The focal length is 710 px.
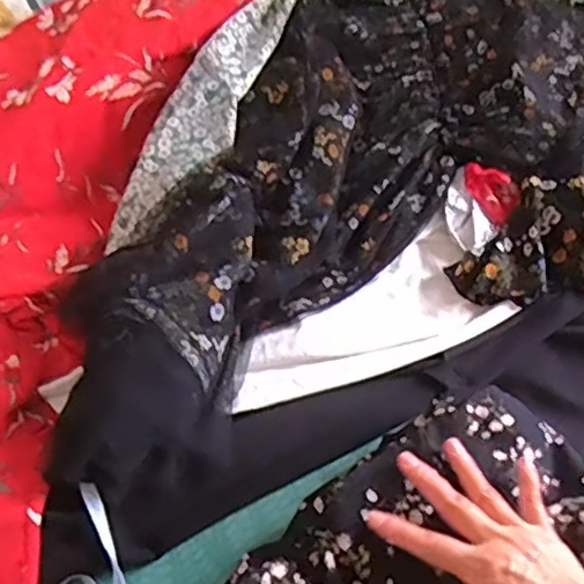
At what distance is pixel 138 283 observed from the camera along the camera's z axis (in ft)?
2.00

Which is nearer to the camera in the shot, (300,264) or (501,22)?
(300,264)

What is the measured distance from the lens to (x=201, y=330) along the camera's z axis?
1.957 ft

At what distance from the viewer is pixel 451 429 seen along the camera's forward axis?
539 mm

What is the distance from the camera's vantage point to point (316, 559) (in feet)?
1.61

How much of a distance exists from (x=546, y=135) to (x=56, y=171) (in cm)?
51.7

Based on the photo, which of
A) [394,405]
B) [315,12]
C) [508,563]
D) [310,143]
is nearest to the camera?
[508,563]

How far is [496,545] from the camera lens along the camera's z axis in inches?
17.98

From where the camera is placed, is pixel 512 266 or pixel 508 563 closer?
pixel 508 563

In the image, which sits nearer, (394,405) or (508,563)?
(508,563)

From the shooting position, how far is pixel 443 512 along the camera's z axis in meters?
0.48

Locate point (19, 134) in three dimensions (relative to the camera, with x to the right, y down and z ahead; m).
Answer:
(-0.275, -0.158, 0.756)

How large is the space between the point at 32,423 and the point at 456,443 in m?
0.34

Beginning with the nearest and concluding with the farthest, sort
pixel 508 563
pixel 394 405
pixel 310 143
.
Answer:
pixel 508 563 → pixel 394 405 → pixel 310 143

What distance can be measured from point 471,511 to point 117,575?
0.27 metres

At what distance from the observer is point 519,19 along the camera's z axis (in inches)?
34.37

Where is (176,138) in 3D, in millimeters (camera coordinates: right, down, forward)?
(-114, -153, 731)

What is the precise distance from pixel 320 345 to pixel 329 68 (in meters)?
0.32

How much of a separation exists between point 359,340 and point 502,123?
29.1 centimetres

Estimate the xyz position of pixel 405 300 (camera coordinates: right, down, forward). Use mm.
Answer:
(111, 8, 688)

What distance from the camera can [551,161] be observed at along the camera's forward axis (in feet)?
2.42

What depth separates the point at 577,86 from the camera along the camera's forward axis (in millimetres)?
825

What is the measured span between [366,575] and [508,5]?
0.72 m
